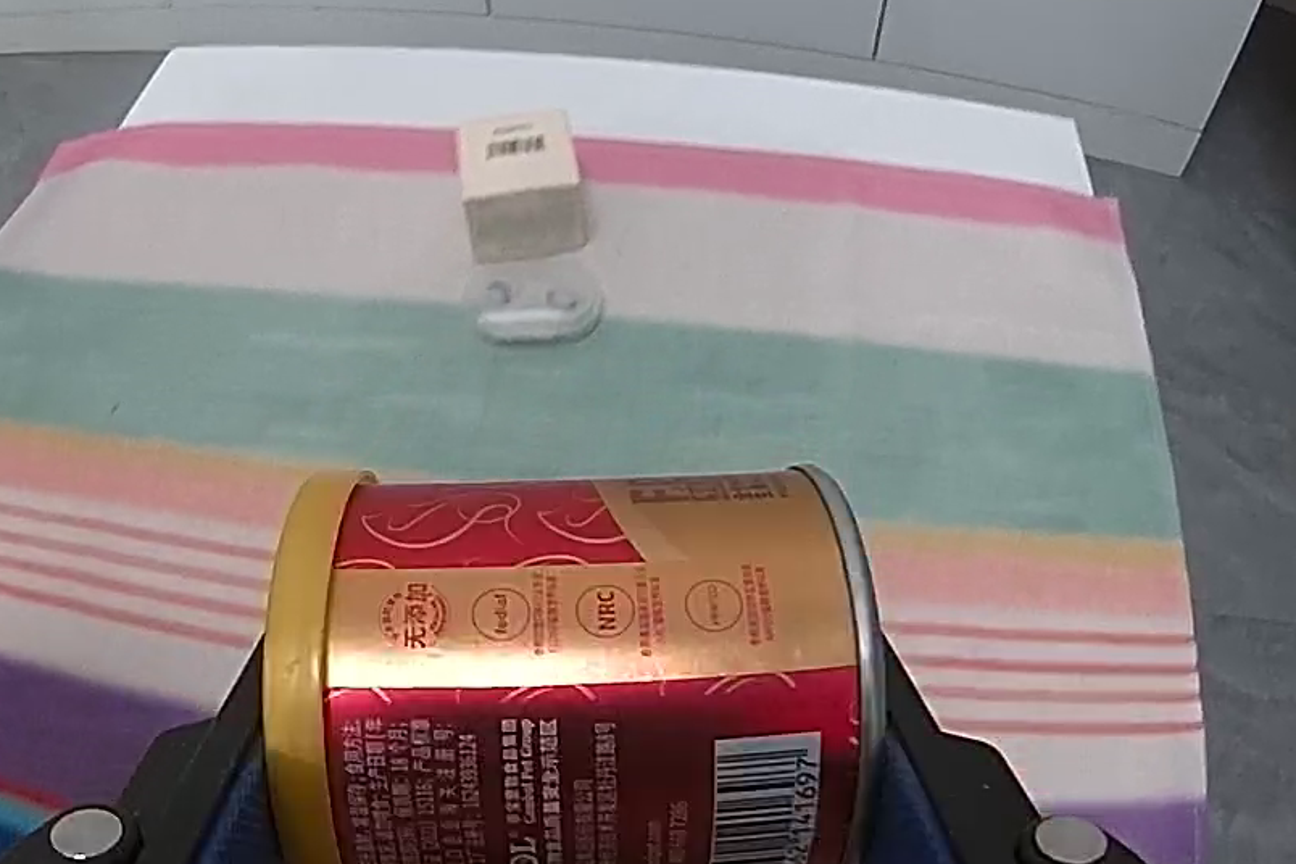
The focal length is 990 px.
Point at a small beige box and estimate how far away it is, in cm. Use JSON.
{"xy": [513, 158], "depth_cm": 42.4}
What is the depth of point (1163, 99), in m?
1.025
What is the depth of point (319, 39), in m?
1.249
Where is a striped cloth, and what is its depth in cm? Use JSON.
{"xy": [200, 319], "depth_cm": 44.0}
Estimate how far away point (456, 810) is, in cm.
8.7
